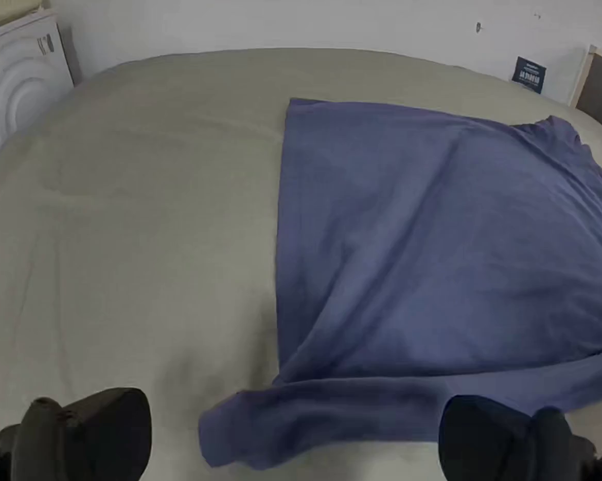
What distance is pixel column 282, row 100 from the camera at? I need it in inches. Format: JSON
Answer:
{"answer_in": 17.5}
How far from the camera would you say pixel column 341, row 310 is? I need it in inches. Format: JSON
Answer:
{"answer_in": 7.4}
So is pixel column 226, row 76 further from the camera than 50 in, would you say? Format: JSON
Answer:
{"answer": false}
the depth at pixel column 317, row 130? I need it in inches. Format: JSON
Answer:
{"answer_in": 13.7}
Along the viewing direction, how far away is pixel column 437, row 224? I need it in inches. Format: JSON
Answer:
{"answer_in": 9.7}
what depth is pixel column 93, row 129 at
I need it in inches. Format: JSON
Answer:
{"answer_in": 16.5}
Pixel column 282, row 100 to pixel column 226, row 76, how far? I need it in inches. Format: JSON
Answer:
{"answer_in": 8.8}
